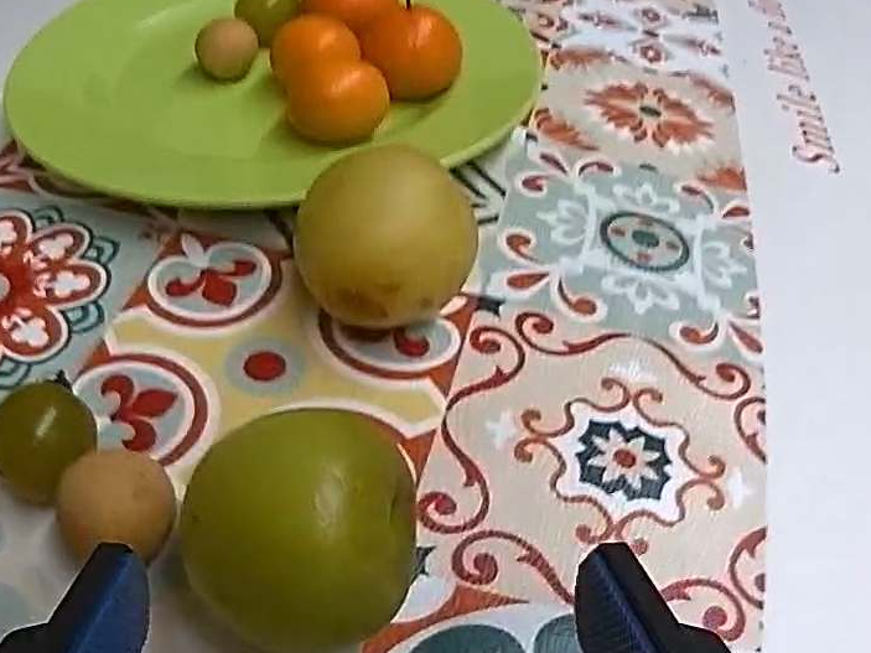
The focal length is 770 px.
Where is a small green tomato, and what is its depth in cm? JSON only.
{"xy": [42, 440], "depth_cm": 16.6}
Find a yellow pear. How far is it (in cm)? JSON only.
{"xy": [385, 236], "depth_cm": 18.9}
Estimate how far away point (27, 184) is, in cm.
26.5
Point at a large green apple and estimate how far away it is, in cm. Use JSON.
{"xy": [299, 532], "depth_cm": 13.0}
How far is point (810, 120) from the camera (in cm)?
31.7
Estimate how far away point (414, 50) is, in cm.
27.0
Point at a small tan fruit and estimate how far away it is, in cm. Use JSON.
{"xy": [114, 502], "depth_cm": 15.5}
